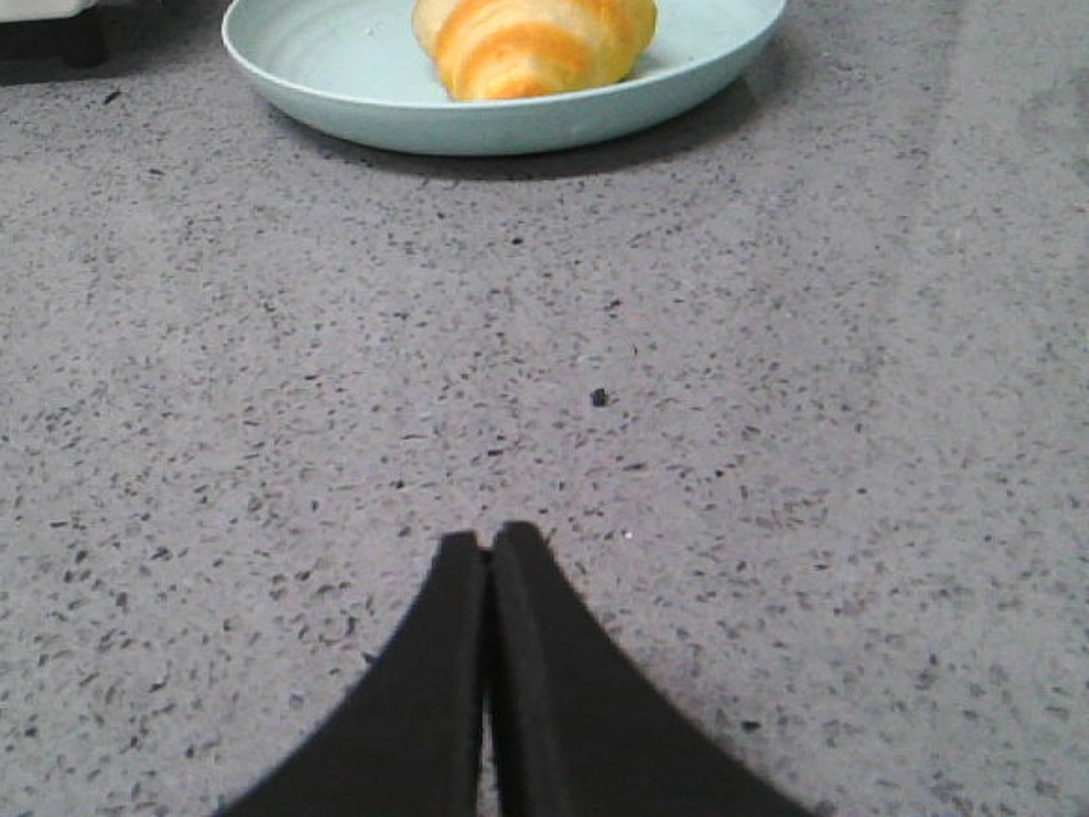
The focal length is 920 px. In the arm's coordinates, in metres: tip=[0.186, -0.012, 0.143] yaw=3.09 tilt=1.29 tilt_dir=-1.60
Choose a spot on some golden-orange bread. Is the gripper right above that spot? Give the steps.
Golden-orange bread: at (537, 8)
Going straight down, the gripper lands at: (526, 752)
Error right in the picture ≈ 0.019 m
Error up in the picture ≈ 0.219 m
Picture right, in the arm's axes = (cos(yaw), sin(yaw)) = (cos(3.09), sin(3.09)) = (-0.999, 0.052)
Picture up, in the arm's axes = (-sin(yaw), cos(yaw)) = (-0.052, -0.999)
Move = error right × picture right + error up × picture up = 0.019 × (-0.999, 0.052) + 0.219 × (-0.052, -0.999) = (-0.030, -0.218) m
Goal = tip + move = (0.186, -0.012) + (-0.030, -0.218) = (0.156, -0.230) m
Distance to move = √((-0.030)² + (-0.218)²) = 0.220 m
Lined up (within 0.02 m)? 0.220 ≥ 0.02, so no
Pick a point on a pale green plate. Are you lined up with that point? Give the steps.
Pale green plate: at (355, 68)
Going straight down, the gripper lands at: (526, 752)
Error right in the picture ≈ -0.050 m
Error up in the picture ≈ 0.272 m
Picture right, in the arm's axes = (cos(yaw), sin(yaw)) = (cos(3.09), sin(3.09)) = (-0.999, 0.052)
Picture up, in the arm's axes = (-sin(yaw), cos(yaw)) = (-0.052, -0.999)
Move = error right × picture right + error up × picture up = -0.050 × (-0.999, 0.052) + 0.272 × (-0.052, -0.999) = (0.036, -0.274) m
Goal = tip + move = (0.186, -0.012) + (0.036, -0.274) = (0.222, -0.286) m
Distance to move = √(0.036² + (-0.274)²) = 0.276 m
Lined up (within 0.02 m)? 0.276 ≥ 0.02, so no
